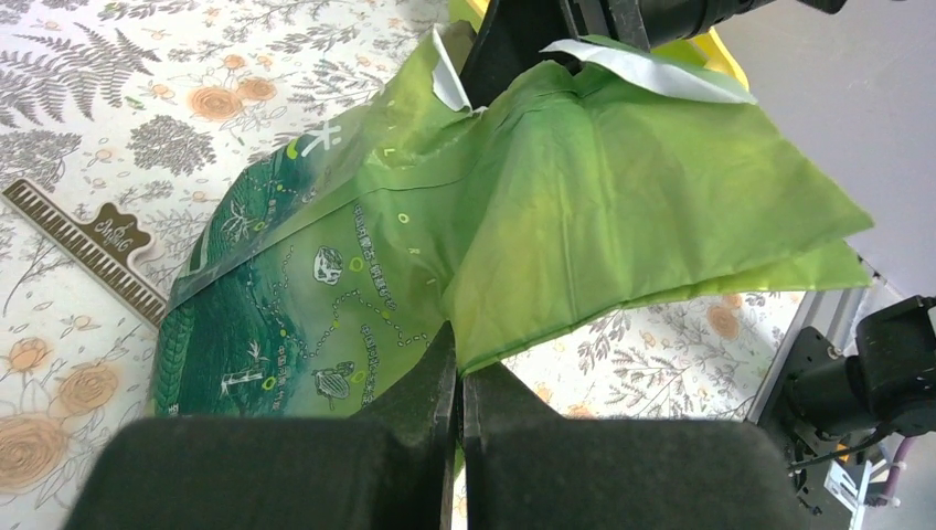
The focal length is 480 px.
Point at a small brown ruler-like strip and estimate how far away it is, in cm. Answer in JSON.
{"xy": [102, 242], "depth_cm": 31.5}
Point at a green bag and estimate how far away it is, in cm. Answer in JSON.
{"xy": [560, 207], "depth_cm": 11.7}
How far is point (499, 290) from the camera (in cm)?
10.9
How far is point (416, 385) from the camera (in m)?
0.092
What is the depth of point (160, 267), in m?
0.323
